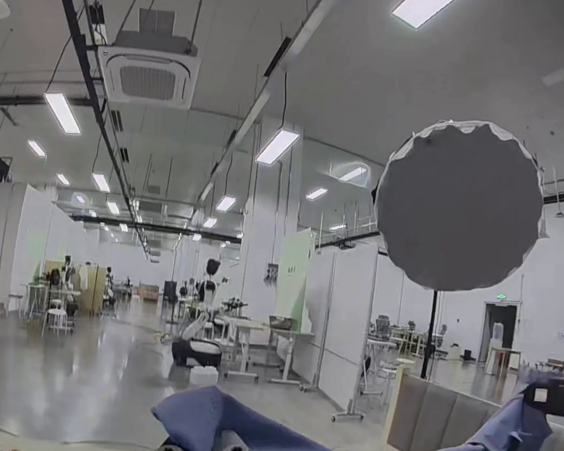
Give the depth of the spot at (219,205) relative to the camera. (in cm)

About 750.8 cm

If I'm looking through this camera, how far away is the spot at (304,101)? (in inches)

About 245.0 in

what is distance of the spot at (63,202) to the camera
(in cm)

About 649.5 cm

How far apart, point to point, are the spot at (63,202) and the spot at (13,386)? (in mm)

About 6023 mm

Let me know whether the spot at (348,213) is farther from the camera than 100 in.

Yes

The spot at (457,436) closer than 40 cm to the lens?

No

